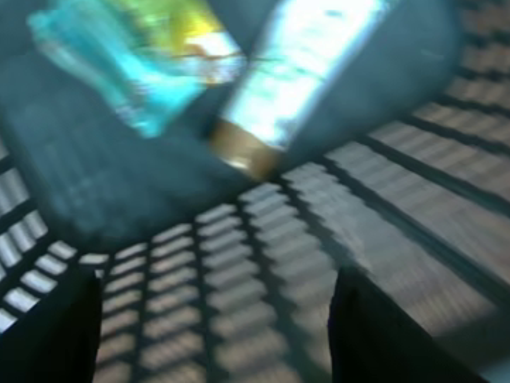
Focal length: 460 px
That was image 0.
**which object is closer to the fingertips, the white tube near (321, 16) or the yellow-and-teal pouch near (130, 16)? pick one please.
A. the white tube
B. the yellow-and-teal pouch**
B. the yellow-and-teal pouch

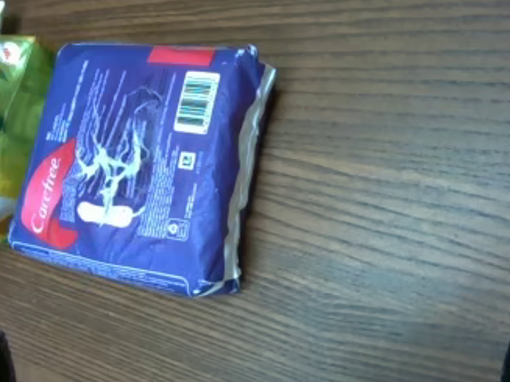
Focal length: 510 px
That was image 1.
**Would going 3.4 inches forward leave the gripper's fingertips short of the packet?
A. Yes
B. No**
A. Yes

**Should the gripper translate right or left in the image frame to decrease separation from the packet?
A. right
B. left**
B. left

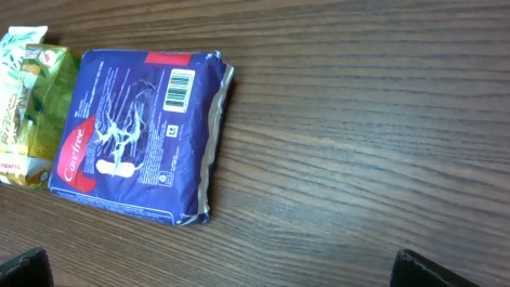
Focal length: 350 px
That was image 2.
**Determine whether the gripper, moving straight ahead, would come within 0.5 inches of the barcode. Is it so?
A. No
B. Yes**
A. No

